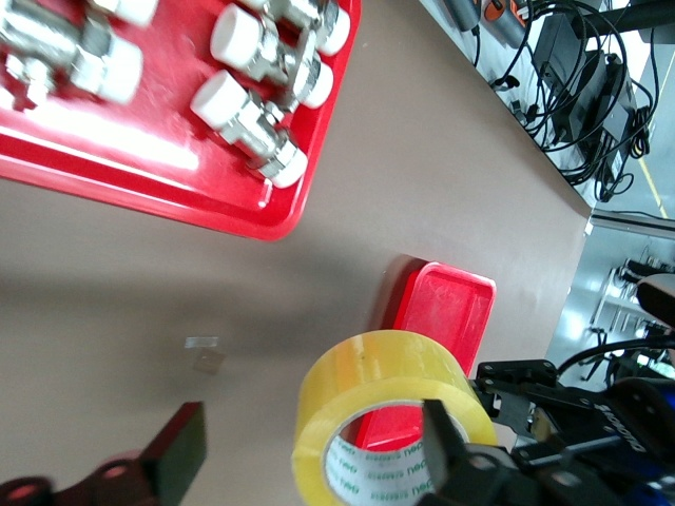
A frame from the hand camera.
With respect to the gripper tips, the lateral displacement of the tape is 3.4 cm right.
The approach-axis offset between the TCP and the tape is 6.8 cm.
